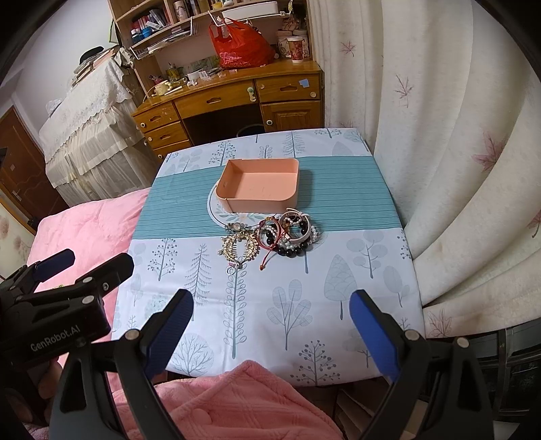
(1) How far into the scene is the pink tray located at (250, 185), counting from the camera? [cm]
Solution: Approximately 49.2 centimetres.
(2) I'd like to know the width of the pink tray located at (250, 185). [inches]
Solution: Approximately 7.3 inches.
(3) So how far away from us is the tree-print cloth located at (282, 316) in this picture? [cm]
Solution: Approximately 32.9 centimetres.
